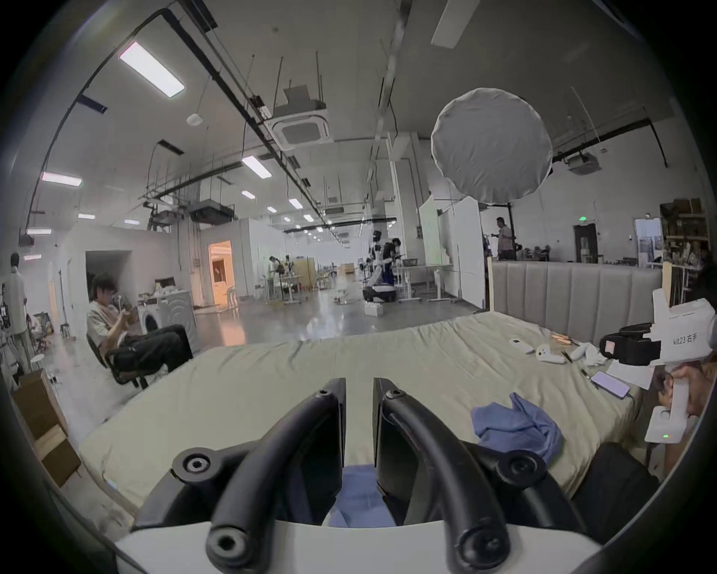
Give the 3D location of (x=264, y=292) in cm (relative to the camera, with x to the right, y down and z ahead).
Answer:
(-310.9, 15.9, 661.5)

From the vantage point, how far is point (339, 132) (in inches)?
214.61

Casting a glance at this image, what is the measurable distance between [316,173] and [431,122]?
467.7cm

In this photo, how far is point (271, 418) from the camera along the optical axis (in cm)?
52.7

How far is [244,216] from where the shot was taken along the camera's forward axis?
7089mm

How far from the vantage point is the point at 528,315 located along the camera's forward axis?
0.957 m

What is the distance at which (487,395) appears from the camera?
0.521m

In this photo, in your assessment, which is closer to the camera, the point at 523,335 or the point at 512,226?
the point at 523,335

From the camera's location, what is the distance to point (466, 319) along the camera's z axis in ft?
4.081

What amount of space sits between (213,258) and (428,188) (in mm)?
7736

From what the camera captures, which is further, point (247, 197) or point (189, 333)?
point (247, 197)

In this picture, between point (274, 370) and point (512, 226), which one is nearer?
point (274, 370)

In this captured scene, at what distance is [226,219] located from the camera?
633.7 centimetres

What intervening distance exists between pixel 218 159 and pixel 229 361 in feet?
23.454

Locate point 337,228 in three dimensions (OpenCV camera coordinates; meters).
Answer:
(-0.792, -2.155, 7.494)

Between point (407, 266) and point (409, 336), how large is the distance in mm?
3527

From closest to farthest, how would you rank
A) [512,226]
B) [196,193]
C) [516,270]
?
[516,270] < [512,226] < [196,193]

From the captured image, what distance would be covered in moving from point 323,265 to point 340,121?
15.664 feet

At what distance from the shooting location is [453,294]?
4.092 metres

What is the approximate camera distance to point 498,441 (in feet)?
1.114

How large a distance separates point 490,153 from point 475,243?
80.75 inches

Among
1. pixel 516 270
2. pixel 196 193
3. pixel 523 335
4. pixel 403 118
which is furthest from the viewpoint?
pixel 196 193

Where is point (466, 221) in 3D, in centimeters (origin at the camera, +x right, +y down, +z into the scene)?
(172.8, -107.9, 304.8)
